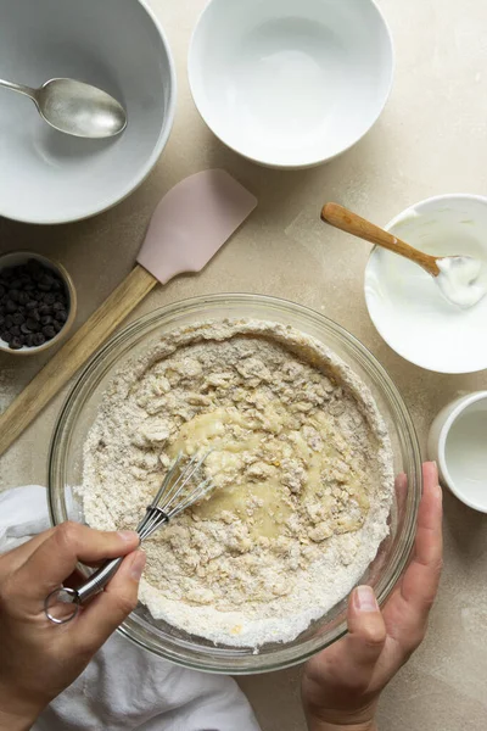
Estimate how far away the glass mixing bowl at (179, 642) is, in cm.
59.8
